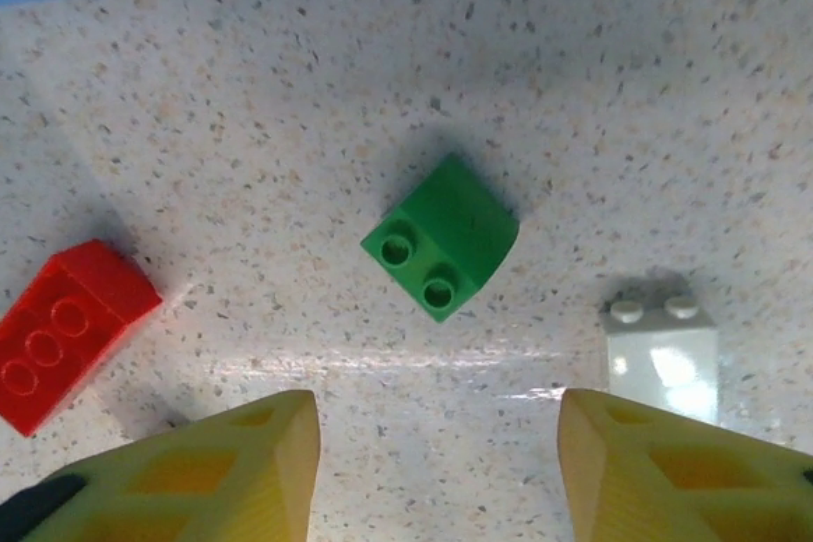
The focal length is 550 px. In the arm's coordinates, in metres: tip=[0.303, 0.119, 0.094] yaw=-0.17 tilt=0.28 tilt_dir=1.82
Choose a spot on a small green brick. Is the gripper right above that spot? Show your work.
Small green brick: pixel (444, 240)
Going straight down, the gripper lands at: (460, 303)
Gap right in the image ≈ -0.005 m
Gap up in the image ≈ 0.016 m
Image right, in the arm's axes = (cos(yaw), sin(yaw)) = (cos(-0.17), sin(-0.17)) = (0.986, -0.169)
Image up, in the arm's axes = (-sin(yaw), cos(yaw)) = (0.169, 0.986)
Move = gap right × image right + gap up × image up = -0.005 × (0.986, -0.169) + 0.016 × (0.169, 0.986) = (-0.002, 0.017) m
New position = tip + move = (0.303, 0.119) + (-0.002, 0.017) = (0.301, 0.136) m
Distance to move = √((-0.002)² + 0.017²) = 0.017 m
Lined up (within 0.02 m)? 0.017 < 0.02, so yes
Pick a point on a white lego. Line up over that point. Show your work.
White lego: pixel (661, 349)
Going straight down, the gripper lands at: (460, 303)
Gap right in the image ≈ 0.057 m
Gap up in the image ≈ -0.018 m
Image right, in the arm's axes = (cos(yaw), sin(yaw)) = (cos(-0.17), sin(-0.17)) = (0.986, -0.169)
Image up, in the arm's axes = (-sin(yaw), cos(yaw)) = (0.169, 0.986)
Move = gap right × image right + gap up × image up = 0.057 × (0.986, -0.169) + (-0.018) × (0.169, 0.986) = (0.053, -0.027) m
New position = tip + move = (0.303, 0.119) + (0.053, -0.027) = (0.356, 0.092) m
Distance to move = √(0.053² + (-0.027)²) = 0.059 m
Lined up already (within 0.02 m)? 0.059 ≥ 0.02, so no
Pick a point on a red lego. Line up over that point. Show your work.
Red lego: pixel (81, 303)
Going straight down, the gripper lands at: (460, 303)
Gap right in the image ≈ -0.120 m
Gap up in the image ≈ -0.007 m
Image right, in the arm's axes = (cos(yaw), sin(yaw)) = (cos(-0.17), sin(-0.17)) = (0.986, -0.169)
Image up, in the arm's axes = (-sin(yaw), cos(yaw)) = (0.169, 0.986)
Move = gap right × image right + gap up × image up = -0.120 × (0.986, -0.169) + (-0.007) × (0.169, 0.986) = (-0.120, 0.013) m
New position = tip + move = (0.303, 0.119) + (-0.120, 0.013) = (0.183, 0.132) m
Distance to move = √((-0.120)² + 0.013²) = 0.121 m
Lined up already (within 0.02 m)? 0.121 ≥ 0.02, so no
